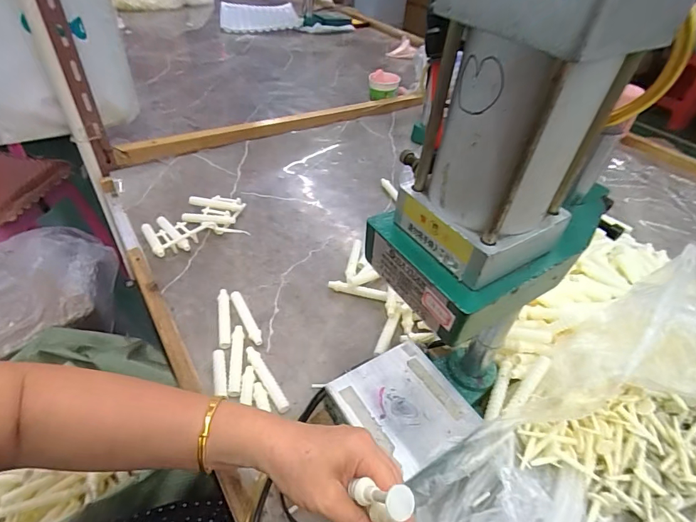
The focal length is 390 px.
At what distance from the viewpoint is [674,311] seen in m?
0.428

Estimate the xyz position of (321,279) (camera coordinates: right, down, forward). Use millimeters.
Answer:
(-40, 28, 607)

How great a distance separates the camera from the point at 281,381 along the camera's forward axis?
1.556ft

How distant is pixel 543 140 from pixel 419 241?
0.302 ft

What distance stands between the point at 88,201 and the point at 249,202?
760 mm

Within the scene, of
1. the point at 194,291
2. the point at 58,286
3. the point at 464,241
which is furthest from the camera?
the point at 58,286

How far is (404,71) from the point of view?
4.249ft

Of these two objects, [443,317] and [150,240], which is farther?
[150,240]

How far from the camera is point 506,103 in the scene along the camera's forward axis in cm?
17.0

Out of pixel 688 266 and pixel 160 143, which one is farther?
pixel 160 143

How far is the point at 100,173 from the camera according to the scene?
0.714 m

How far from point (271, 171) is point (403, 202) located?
2.086ft

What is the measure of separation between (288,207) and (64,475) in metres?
0.561

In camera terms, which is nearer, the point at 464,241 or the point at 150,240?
the point at 464,241

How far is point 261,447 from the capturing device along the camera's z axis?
29.3 cm

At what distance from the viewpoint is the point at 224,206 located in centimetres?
69.7

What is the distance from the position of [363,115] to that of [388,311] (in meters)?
0.624

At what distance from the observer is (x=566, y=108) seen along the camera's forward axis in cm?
16.5

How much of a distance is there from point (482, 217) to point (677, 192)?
94.0cm

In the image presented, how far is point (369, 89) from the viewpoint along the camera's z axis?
1030mm

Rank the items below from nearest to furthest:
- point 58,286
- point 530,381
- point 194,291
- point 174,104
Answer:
point 530,381, point 194,291, point 58,286, point 174,104

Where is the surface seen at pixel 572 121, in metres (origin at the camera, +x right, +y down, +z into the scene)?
(0.099, -0.062, 0.174)

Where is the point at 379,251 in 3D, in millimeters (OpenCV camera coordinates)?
(20, -6, 259)
